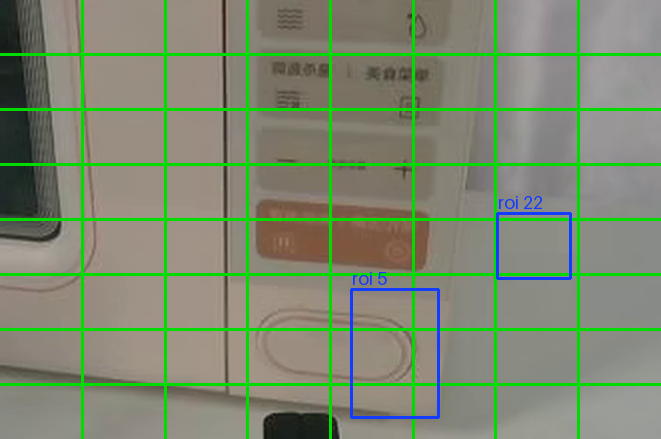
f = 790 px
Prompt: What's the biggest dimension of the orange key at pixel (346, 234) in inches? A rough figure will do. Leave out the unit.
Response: 2

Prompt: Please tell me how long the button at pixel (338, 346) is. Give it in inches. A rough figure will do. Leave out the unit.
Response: 2

